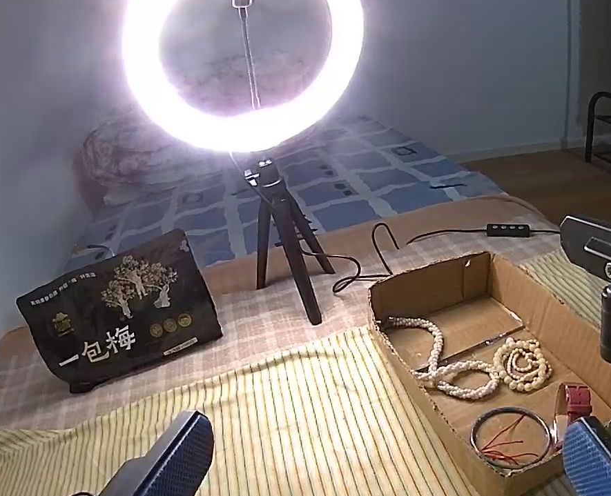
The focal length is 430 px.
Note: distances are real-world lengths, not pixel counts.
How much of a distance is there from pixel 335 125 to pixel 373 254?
1.065m

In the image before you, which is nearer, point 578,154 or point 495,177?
point 495,177

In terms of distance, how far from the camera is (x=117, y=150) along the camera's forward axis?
1132mm

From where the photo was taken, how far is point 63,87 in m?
1.100

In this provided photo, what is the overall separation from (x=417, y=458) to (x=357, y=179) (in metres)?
0.769

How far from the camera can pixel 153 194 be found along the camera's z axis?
1.205 metres

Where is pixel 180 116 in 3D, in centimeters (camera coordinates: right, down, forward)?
(-13.8, -14.3, 43.5)

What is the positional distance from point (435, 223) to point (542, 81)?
5.567 ft

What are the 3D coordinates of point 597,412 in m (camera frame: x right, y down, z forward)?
(0.261, 0.146, 0.297)

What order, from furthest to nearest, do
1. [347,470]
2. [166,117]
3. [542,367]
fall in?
[166,117] → [542,367] → [347,470]

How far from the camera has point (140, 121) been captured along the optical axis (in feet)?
3.694

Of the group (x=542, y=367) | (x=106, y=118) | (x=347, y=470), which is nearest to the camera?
(x=347, y=470)

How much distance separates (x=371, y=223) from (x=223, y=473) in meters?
0.498

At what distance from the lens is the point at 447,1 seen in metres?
1.591

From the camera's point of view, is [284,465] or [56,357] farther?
[56,357]

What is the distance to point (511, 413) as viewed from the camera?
32.8 cm

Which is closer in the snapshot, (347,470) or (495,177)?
(347,470)

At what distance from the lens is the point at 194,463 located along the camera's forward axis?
9.4 cm

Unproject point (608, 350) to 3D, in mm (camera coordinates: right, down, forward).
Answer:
(69, 23, 78)

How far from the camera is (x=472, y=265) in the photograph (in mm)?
471

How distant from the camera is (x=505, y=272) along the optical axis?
0.450 metres

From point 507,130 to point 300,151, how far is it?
1228mm

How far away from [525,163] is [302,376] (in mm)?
1855
